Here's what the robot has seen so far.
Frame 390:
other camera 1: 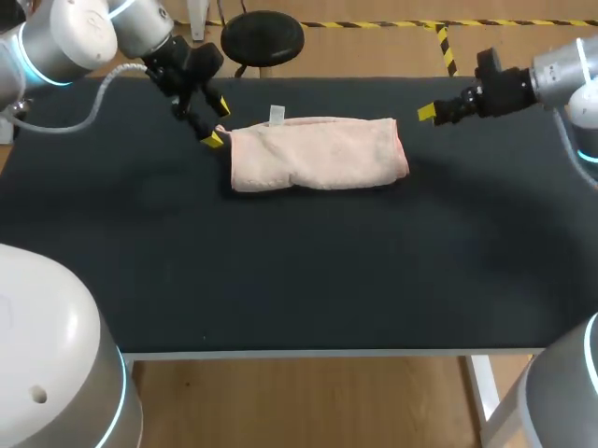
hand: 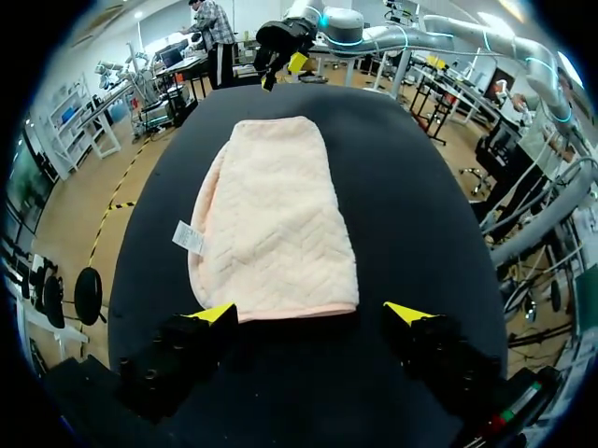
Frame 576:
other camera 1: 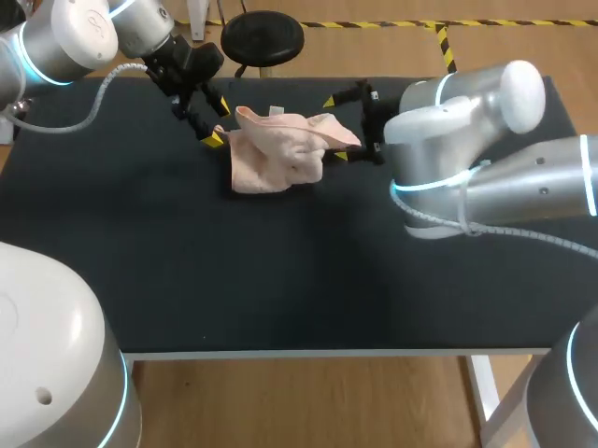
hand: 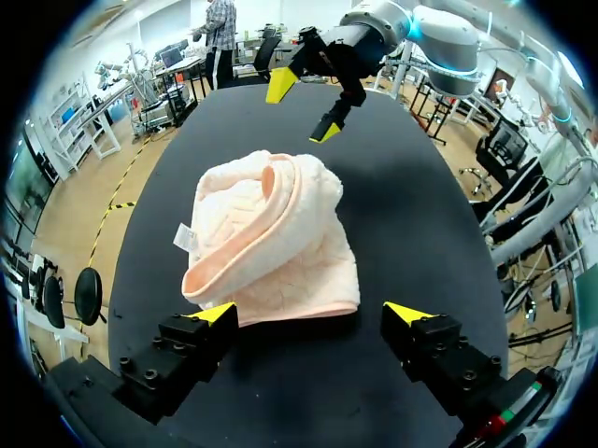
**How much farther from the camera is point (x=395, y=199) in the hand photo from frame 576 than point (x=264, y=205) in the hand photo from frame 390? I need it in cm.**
6.4

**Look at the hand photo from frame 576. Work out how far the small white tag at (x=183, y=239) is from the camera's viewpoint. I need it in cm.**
19.3

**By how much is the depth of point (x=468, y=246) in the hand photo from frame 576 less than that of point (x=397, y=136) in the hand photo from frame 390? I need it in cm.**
14.4

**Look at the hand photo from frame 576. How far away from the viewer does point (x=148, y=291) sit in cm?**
19.5

